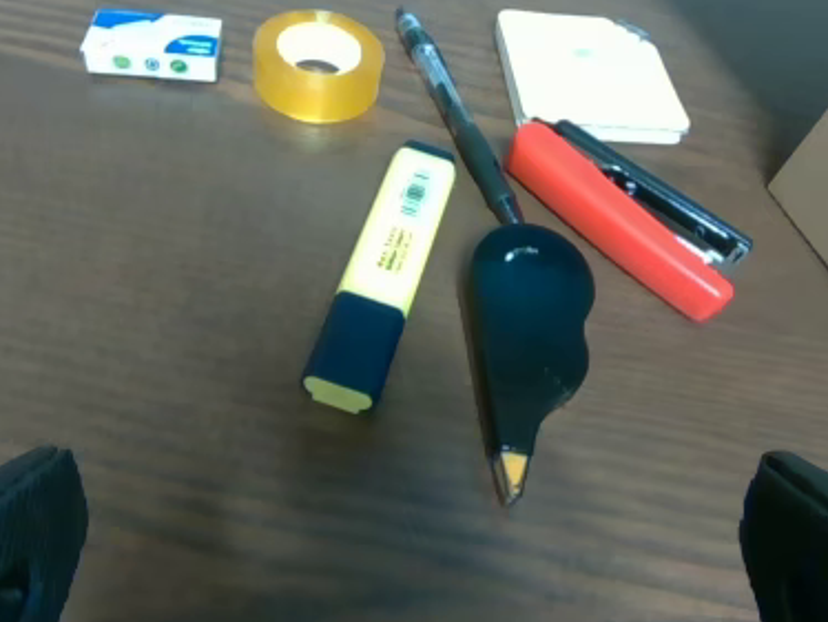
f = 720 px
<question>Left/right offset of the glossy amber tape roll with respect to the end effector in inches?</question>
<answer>left 1.5</answer>
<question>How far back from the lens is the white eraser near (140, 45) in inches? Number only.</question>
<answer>11.5</answer>
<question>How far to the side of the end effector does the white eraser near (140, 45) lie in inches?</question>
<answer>left 4.3</answer>
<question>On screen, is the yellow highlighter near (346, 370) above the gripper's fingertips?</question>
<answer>yes</answer>
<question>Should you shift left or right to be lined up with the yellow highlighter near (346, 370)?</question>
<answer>left</answer>
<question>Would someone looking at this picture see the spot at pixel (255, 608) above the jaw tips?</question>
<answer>no</answer>
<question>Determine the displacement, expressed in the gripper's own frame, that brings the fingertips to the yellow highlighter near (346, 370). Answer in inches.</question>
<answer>left 0.7 / down 2.3 / forward 4.2</answer>
